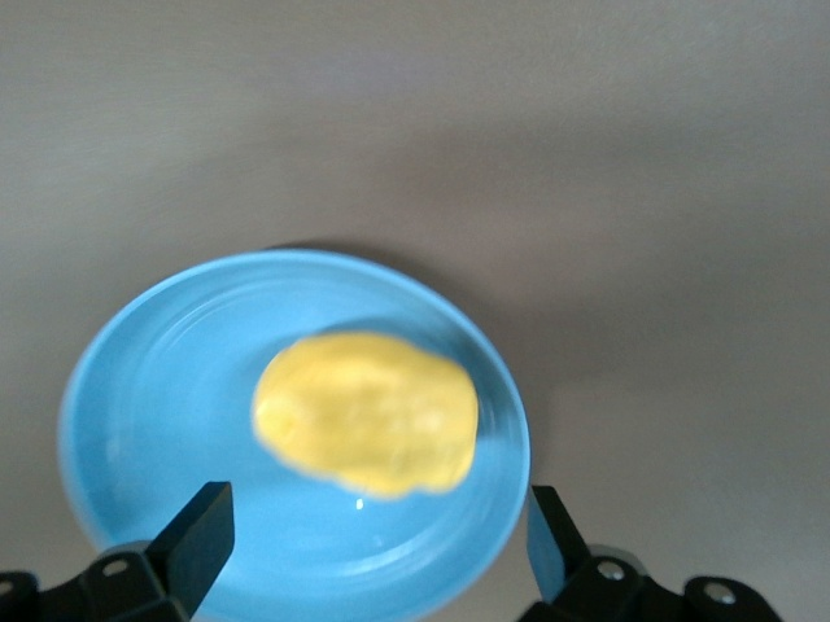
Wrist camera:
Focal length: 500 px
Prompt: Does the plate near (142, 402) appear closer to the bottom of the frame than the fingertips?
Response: no

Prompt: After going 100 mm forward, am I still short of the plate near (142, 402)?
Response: no

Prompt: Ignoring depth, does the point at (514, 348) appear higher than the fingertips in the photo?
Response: yes

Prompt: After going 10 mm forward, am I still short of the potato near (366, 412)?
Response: yes

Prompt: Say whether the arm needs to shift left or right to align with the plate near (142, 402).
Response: left

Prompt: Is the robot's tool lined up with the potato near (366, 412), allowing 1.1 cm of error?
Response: no

